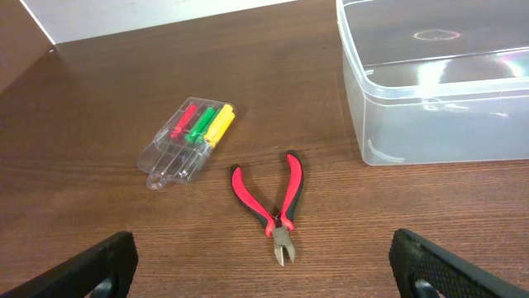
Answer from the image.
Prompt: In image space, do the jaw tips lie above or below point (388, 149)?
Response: Below

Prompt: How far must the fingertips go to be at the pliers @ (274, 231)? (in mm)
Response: Roughly 130 mm

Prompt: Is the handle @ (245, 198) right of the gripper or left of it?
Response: Left

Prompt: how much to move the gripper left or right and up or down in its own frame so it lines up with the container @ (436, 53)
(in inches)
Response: 8.2 in right, then 1.4 in up

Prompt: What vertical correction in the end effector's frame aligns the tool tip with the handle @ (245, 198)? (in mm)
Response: 75 mm down

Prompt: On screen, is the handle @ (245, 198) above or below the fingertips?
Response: Above

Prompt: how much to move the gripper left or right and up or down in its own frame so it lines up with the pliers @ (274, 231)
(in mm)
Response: 9 mm right, then 85 mm down

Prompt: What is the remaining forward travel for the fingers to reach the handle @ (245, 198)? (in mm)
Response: Roughly 129 mm

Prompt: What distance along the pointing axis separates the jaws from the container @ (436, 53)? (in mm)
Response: Roughly 272 mm

